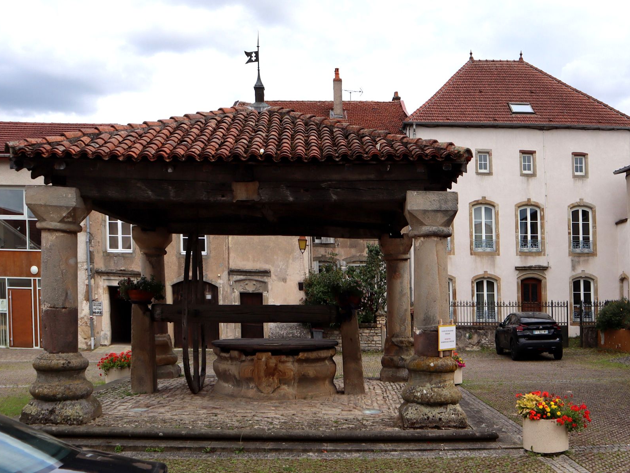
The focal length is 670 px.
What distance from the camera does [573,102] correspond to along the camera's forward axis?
28.6 m

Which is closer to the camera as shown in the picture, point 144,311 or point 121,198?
point 121,198

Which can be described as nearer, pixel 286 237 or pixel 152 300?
pixel 152 300

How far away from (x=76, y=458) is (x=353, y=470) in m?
3.95

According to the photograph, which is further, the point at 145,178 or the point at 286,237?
the point at 286,237

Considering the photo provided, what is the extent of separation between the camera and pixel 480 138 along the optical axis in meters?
27.1

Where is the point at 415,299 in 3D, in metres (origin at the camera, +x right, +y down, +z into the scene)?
(1.25, 0.79, 8.38)

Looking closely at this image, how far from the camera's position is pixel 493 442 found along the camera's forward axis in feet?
25.6

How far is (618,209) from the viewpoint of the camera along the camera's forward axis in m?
27.6

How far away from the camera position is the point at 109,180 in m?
8.60

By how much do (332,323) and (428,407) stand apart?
2.70 m

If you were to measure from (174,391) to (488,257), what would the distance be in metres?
18.8

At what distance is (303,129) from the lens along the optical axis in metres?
9.84

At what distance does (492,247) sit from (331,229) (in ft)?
53.5

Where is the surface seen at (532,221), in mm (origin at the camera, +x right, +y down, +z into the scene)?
(8866, -618, 27423)

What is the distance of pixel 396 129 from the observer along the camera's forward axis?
29.4 meters

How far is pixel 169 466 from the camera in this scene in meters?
6.95

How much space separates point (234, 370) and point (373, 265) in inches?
498

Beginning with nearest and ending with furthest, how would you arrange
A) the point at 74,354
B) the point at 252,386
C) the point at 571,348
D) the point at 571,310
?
the point at 74,354, the point at 252,386, the point at 571,348, the point at 571,310

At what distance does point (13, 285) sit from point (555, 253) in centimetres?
2067

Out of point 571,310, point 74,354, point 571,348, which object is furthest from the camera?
point 571,310

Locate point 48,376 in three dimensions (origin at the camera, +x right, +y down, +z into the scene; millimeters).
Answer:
(-3276, 1721, 8190)

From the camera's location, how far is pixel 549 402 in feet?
24.3
